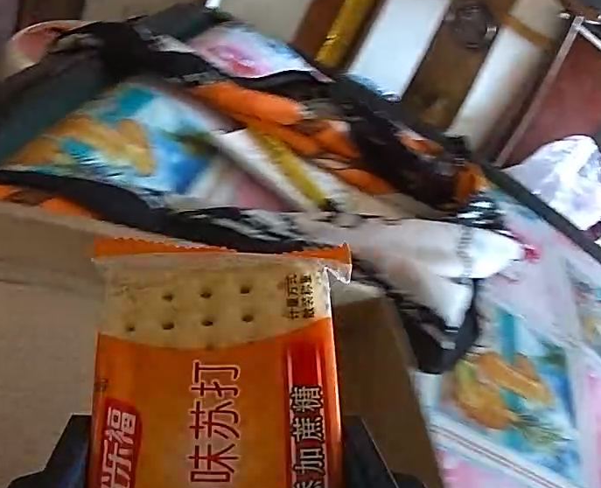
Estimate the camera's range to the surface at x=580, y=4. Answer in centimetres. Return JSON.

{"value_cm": 88.2}

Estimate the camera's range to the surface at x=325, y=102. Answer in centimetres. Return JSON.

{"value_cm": 40.5}

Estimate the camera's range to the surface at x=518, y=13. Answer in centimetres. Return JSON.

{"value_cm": 132.6}

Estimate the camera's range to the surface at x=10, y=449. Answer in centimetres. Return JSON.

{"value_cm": 15.0}

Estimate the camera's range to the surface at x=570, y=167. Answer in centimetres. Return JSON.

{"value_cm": 135.0}

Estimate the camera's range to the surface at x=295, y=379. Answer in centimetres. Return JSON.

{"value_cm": 11.3}

